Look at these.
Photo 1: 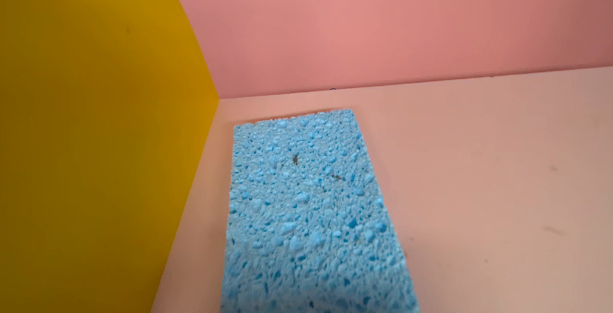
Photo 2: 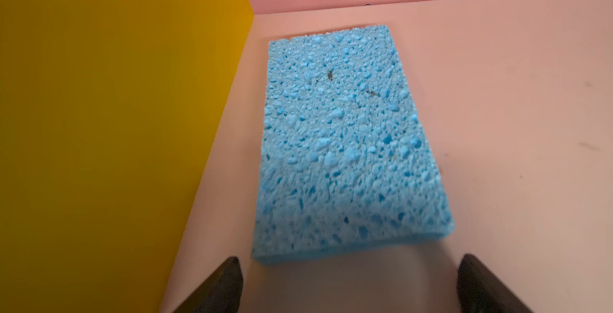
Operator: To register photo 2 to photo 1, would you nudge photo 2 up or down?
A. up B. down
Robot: B
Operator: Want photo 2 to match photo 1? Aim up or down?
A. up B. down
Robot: A
